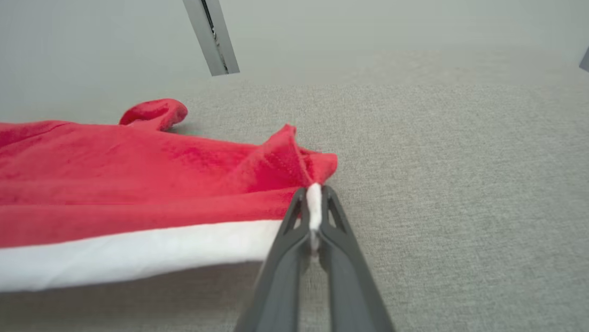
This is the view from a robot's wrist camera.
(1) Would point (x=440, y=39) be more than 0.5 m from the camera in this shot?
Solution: Yes.
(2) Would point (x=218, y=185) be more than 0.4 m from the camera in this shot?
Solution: No.
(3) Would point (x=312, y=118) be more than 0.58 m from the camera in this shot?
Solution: No.
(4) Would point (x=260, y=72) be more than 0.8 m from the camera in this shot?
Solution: No.
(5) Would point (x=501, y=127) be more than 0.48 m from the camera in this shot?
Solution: No.
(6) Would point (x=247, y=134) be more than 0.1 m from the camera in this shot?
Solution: Yes.
